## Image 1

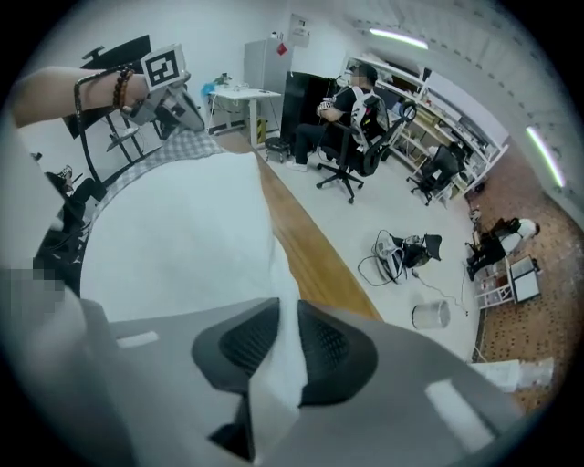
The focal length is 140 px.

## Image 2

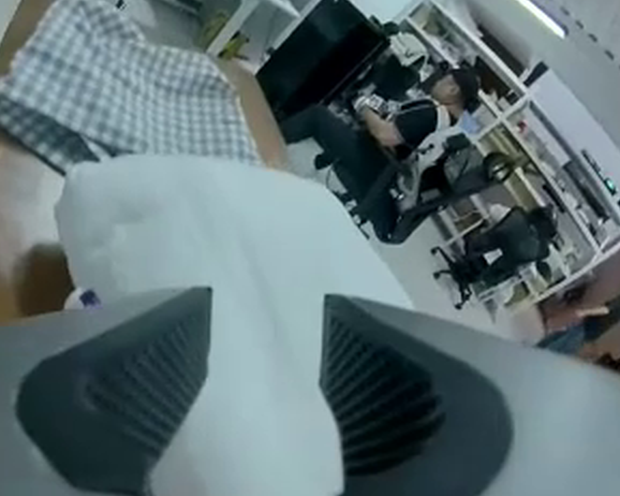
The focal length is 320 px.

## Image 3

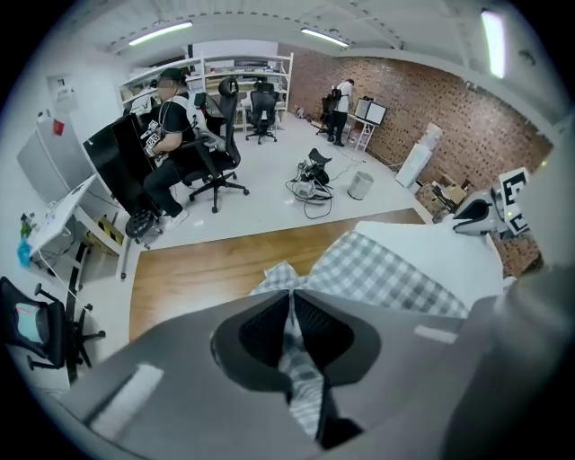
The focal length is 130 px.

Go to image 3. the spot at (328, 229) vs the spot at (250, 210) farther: The spot at (250, 210).
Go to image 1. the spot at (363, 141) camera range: 94 cm.
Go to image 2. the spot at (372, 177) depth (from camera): 166 cm.
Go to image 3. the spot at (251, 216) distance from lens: 129 cm.
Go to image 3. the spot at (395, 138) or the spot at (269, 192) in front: The spot at (269, 192).
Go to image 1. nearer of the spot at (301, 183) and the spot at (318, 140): The spot at (318, 140).
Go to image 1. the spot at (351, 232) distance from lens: 127 cm.
